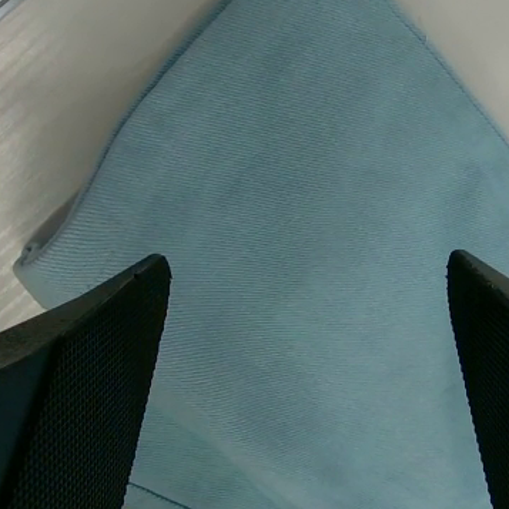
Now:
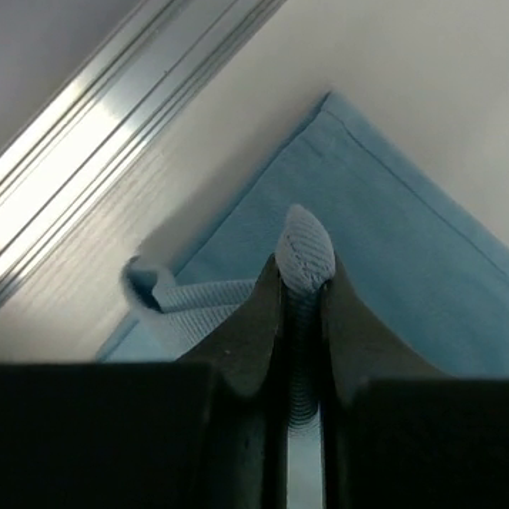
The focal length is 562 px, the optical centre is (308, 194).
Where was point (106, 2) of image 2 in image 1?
out of view
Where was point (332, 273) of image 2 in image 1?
on the gripper
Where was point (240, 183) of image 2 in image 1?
[185, 49]
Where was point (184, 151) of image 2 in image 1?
out of view
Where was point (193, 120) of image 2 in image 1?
out of view
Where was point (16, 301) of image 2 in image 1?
out of view
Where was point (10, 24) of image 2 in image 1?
out of view
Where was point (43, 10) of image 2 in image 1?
out of view
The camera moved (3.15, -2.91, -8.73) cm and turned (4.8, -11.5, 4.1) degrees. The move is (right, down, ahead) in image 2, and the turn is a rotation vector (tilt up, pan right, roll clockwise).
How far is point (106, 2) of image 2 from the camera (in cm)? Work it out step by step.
In image 1: out of view, so can't triangulate
Estimated depth: about 29.5 cm
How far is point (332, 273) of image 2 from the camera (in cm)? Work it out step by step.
In image 1: it moves with the camera, so can't triangulate
Estimated depth: about 12.5 cm
